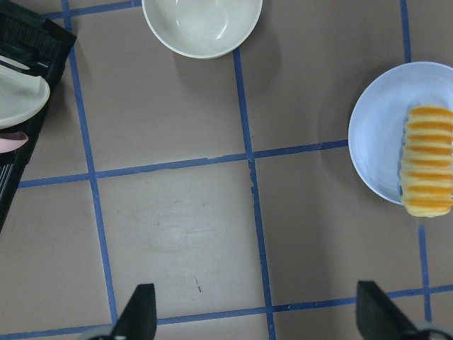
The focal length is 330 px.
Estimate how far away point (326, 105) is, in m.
0.479
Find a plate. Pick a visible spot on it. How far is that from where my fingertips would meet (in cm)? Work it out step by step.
Where the fingertips would meet: pixel (253, 289), depth ≈ 16.0 cm
Plate: pixel (411, 85), depth ≈ 47.2 cm
Ahead = object depth - fingertip depth = 47.2 - 16.0 = 31.2 cm
Right of the fingertips ≈ 25.1 cm
Down from the fingertips ≈ -18.1 cm
Straight-line distance = √(ahead² + right² + down²) = √(31.2² + 25.1² + (-18.1)²) = 43.9 cm
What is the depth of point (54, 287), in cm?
51.2
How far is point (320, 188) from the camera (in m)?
0.489
